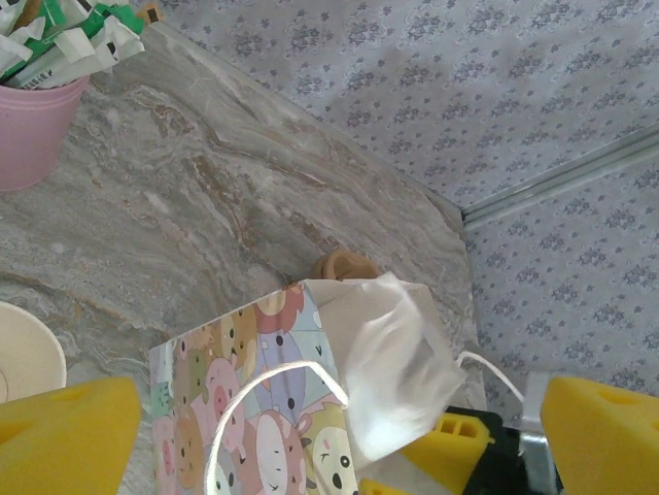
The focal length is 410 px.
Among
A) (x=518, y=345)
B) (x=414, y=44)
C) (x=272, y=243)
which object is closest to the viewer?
(x=272, y=243)

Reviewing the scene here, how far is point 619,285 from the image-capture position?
741 mm

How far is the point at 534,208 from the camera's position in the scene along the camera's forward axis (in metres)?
0.914

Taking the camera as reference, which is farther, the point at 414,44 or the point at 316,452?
the point at 414,44

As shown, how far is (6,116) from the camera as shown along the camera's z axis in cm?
27.8

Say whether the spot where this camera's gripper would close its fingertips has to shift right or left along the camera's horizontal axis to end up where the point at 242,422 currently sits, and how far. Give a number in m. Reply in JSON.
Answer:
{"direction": "left", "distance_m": 0.062}

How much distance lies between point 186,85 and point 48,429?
56.7cm

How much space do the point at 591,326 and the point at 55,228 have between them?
2.812 ft

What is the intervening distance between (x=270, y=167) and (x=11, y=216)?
324 millimetres

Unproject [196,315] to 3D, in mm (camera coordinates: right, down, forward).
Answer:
(-156, 75, 455)

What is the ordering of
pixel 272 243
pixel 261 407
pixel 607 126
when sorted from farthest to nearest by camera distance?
pixel 607 126 → pixel 272 243 → pixel 261 407

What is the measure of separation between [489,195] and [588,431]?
0.959 meters

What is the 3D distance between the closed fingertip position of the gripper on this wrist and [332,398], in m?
0.129

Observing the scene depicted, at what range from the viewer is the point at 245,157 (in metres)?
0.580

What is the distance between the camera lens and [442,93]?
690mm

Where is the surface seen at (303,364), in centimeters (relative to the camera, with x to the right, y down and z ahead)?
(-1.6, 5.9, 20.3)

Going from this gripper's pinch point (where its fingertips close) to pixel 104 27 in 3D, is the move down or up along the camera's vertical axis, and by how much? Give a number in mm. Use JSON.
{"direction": "up", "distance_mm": 171}

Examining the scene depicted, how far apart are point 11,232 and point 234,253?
226 mm

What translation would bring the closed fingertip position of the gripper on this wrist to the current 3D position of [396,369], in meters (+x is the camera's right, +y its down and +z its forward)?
(0.033, 0.032, 0.131)

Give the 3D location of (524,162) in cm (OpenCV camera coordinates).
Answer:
(40.3, -18.1, 85.2)

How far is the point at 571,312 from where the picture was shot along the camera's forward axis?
78.7 cm

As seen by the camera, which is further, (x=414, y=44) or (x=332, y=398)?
(x=414, y=44)

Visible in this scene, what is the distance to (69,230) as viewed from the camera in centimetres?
39.6

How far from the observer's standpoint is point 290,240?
585 mm

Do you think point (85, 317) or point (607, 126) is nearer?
point (85, 317)

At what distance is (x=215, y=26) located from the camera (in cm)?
58.2

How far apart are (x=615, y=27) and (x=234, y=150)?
0.575 meters
